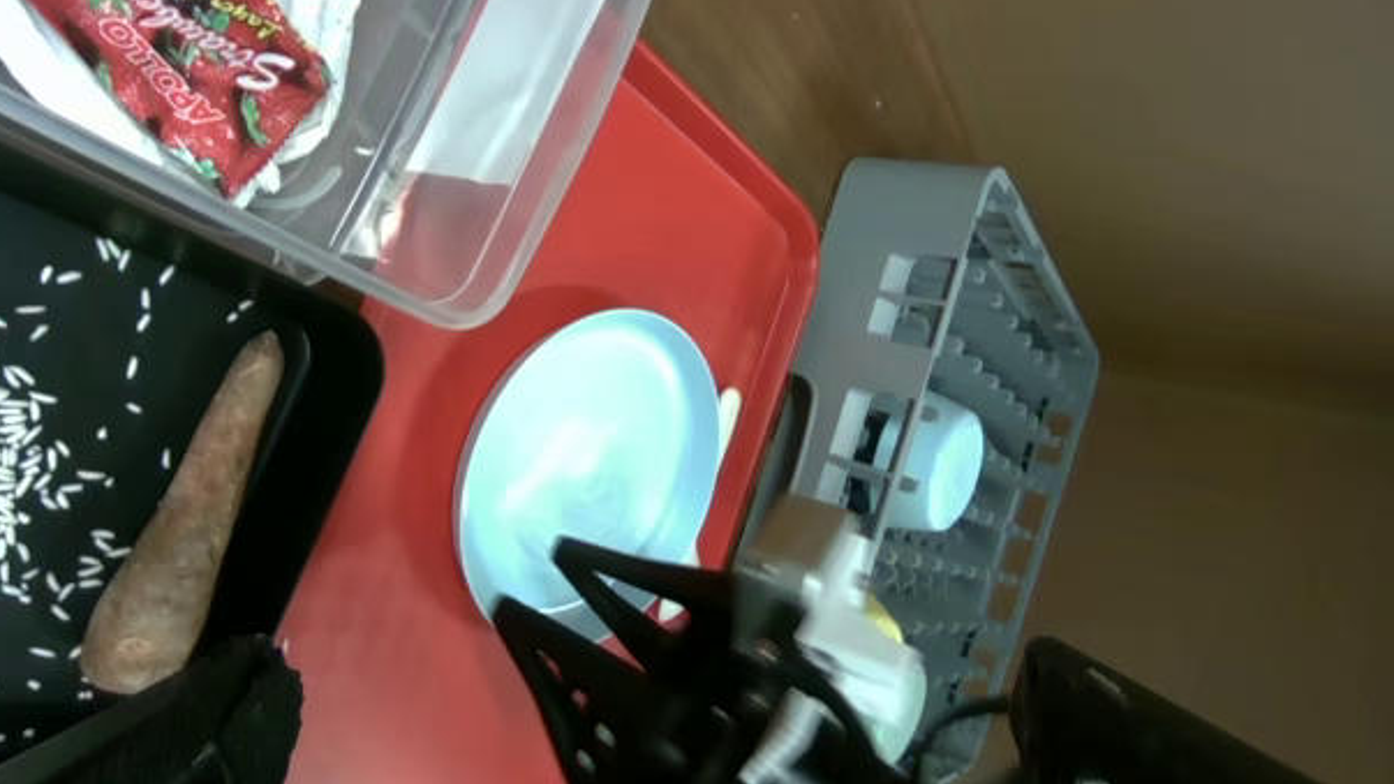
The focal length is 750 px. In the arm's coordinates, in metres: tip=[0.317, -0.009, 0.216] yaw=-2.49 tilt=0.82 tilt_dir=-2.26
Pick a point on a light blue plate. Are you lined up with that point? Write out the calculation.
Light blue plate: pixel (590, 461)
Where the gripper would land, going straight down: (154, 369)
Error right in the image ≈ 0.194 m
Error up in the image ≈ -0.082 m
Image right, in the arm's axes = (cos(yaw), sin(yaw)) = (cos(-2.49), sin(-2.49)) = (-0.795, -0.606)
Image up, in the arm's axes = (-sin(yaw), cos(yaw)) = (0.606, -0.795)
Move = error right × image right + error up × image up = 0.194 × (-0.795, -0.606) + (-0.082) × (0.606, -0.795) = (-0.204, -0.052) m
Target = tip + move = (0.317, -0.009) + (-0.204, -0.052) = (0.113, -0.061) m
Distance to move = √((-0.204)² + (-0.052)²) = 0.211 m
Lined up (within 0.02 m)? 0.211 ≥ 0.02, so no
